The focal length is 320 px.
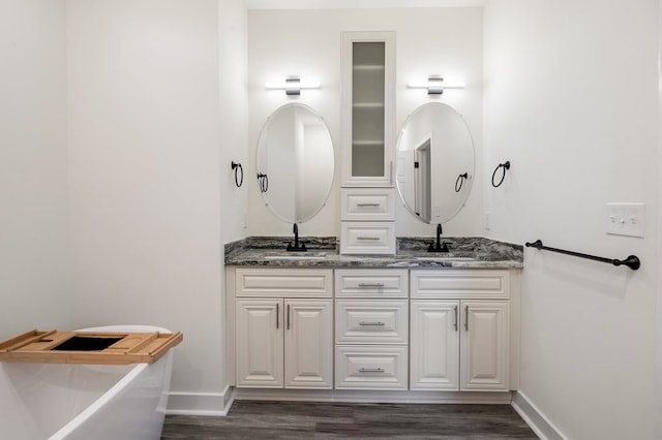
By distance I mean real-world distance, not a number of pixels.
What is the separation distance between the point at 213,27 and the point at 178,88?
435mm

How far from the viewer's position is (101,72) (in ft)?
6.61

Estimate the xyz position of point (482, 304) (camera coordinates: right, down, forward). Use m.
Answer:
(0.97, 0.54, 2.06)

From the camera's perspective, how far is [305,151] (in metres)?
2.63

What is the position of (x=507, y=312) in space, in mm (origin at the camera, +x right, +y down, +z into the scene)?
(1129, 593, 2053)

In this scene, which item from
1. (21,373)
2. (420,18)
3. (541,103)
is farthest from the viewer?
(420,18)

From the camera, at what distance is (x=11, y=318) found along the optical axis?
1.64 m

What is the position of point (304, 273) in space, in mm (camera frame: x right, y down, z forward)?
(-173, 350, 2107)

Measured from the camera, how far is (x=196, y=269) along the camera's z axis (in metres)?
2.03

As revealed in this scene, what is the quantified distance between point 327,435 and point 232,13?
2778 mm

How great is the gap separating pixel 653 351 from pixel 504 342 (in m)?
0.93

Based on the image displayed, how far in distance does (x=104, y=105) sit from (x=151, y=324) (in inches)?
55.8

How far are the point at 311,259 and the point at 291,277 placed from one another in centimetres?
18

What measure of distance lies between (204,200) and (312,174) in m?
0.93

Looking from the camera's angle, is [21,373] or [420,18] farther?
[420,18]

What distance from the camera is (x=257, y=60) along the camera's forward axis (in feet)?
8.55

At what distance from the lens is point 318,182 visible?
2635mm

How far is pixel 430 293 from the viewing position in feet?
6.84

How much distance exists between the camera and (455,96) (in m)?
2.60

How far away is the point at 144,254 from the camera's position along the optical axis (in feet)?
6.70

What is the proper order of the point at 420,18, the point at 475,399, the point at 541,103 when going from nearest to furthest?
the point at 541,103
the point at 475,399
the point at 420,18

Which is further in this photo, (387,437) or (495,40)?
(495,40)

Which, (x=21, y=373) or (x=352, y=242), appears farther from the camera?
(x=352, y=242)
